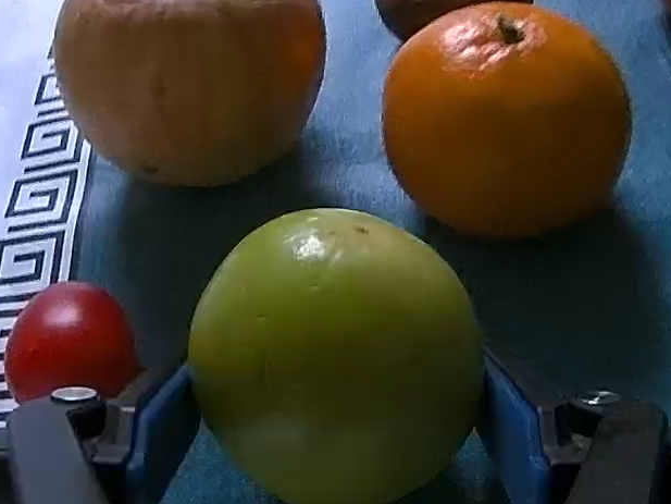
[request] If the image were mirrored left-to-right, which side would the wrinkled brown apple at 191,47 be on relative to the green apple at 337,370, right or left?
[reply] right
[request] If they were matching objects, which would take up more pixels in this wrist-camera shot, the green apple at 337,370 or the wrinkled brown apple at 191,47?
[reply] the green apple
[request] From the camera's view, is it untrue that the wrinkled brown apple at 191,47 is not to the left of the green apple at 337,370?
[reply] yes
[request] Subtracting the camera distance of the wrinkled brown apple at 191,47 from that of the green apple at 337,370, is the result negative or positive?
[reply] negative
